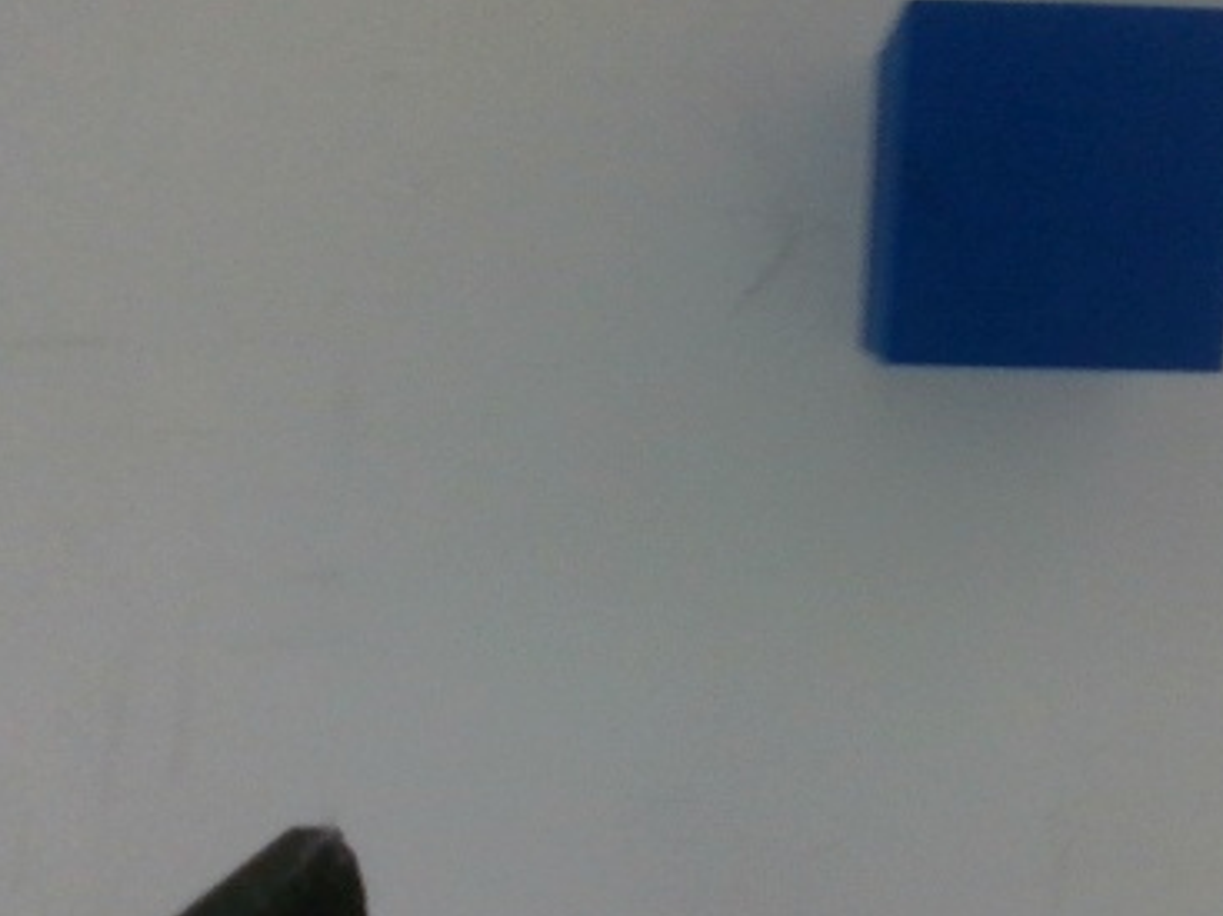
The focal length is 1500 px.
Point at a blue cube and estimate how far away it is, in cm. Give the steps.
Position in the image: (1061, 131)
Edge pixels: (1056, 366), (1068, 6)
Span in pixels = √((1068 - 1056)² + (366 - 6)²) = 360 px
True span ≈ 5.0 cm
Distance = focal length · true span / span in pixels = 1500 · 5.0 / 360 = 20.8 cm
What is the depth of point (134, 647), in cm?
28.2
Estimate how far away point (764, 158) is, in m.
0.264
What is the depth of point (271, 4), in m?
0.261
